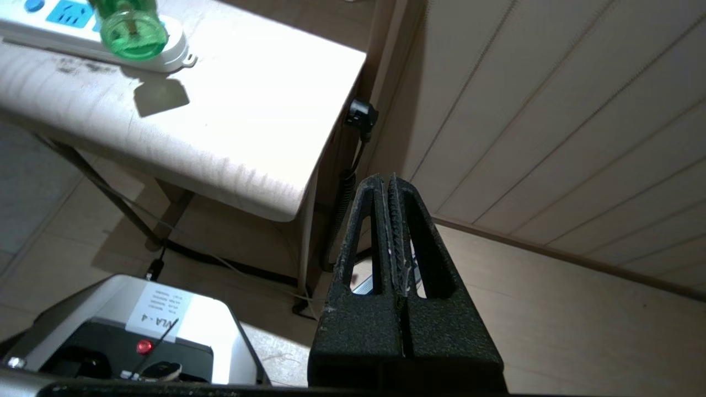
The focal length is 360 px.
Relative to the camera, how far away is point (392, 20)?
0.37 metres

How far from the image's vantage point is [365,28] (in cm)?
42.6

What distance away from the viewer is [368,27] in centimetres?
42.7

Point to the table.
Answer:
(294, 140)

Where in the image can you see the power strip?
[60, 21]
